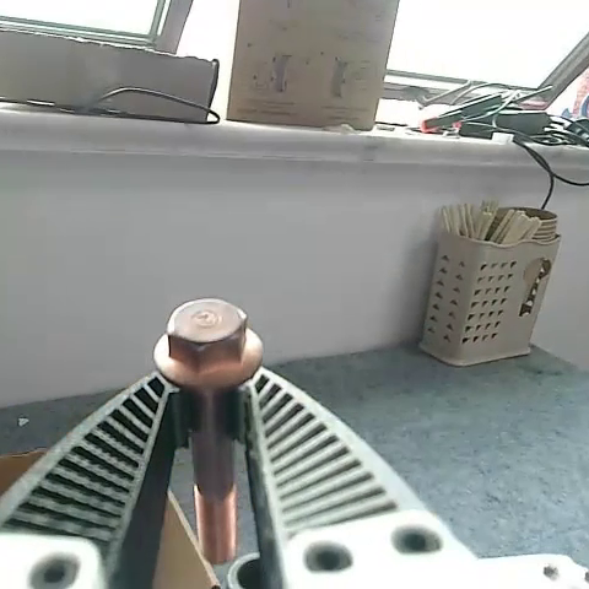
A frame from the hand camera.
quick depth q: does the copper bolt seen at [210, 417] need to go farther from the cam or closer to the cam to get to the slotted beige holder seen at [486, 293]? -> farther
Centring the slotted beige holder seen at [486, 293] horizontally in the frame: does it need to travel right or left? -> left
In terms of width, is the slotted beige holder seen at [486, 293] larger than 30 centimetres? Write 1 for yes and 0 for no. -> 0
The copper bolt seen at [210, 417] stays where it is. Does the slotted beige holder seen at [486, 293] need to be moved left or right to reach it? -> left
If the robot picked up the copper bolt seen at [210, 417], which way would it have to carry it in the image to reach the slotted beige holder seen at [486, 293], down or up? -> up
